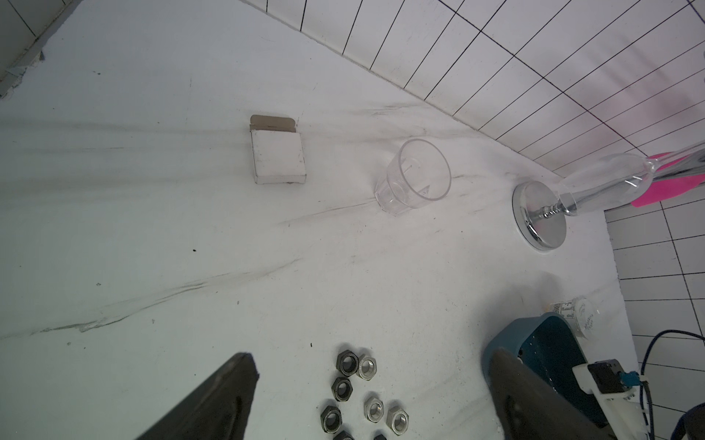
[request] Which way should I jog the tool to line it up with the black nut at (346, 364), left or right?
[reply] Left, I think.
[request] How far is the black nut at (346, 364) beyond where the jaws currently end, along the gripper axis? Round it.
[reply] 5 in ahead.
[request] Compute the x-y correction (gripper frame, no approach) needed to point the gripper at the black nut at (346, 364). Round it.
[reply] Move 1 in to the left and 8 in down.
